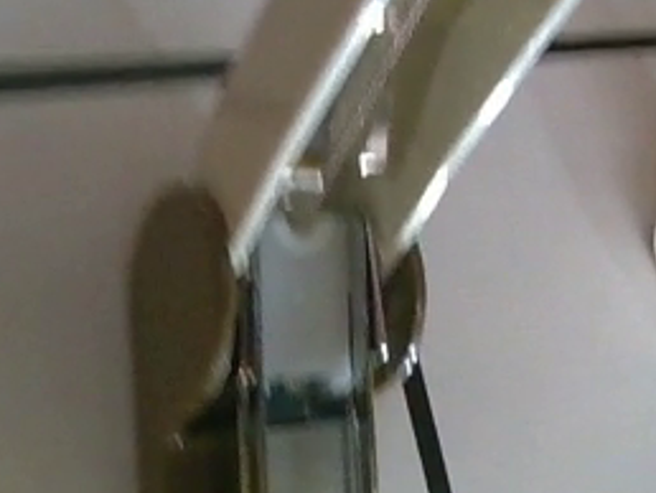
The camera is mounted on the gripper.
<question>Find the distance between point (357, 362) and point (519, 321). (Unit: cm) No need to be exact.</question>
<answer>5 centimetres</answer>
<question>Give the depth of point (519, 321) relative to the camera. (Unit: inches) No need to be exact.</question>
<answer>6 inches</answer>
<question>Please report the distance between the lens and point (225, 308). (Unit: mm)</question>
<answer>108 millimetres</answer>
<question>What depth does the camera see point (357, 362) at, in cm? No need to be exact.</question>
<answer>12 centimetres</answer>
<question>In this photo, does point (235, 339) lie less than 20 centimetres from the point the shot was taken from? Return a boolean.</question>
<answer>true</answer>
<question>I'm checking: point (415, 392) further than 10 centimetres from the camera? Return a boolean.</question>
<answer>true</answer>
